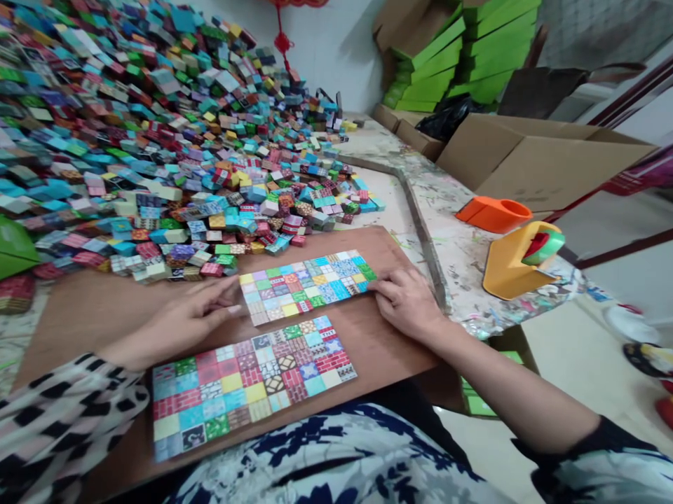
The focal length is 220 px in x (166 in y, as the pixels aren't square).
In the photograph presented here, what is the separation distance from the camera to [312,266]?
0.364 metres

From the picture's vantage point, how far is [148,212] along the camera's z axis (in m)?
0.322

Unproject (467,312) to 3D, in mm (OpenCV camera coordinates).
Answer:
(222, 136, 372)

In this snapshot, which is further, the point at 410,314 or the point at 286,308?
the point at 286,308

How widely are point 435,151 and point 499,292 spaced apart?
70.2 cm

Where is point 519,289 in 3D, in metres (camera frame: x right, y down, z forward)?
(0.317, 0.087, 0.377)

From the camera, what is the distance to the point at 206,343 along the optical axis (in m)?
0.250

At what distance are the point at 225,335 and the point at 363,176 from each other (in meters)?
0.600

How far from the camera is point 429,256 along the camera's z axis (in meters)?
0.421

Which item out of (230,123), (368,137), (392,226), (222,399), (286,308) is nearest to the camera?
(222,399)

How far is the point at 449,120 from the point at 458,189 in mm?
322

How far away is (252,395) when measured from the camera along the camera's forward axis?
0.777 ft

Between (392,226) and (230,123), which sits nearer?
(392,226)

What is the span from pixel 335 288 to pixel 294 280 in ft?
0.212

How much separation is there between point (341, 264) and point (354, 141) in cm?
68.5

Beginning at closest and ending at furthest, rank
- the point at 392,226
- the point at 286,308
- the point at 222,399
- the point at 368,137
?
the point at 222,399, the point at 286,308, the point at 392,226, the point at 368,137

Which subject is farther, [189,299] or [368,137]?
[368,137]

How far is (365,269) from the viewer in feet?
1.229

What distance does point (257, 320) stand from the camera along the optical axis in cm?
29.2

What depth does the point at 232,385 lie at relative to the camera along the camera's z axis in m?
0.240

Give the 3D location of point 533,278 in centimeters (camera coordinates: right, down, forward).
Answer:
(32.4, 5.8, 35.9)

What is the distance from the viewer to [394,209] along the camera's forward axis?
0.544 meters

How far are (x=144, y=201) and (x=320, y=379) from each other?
0.383 meters
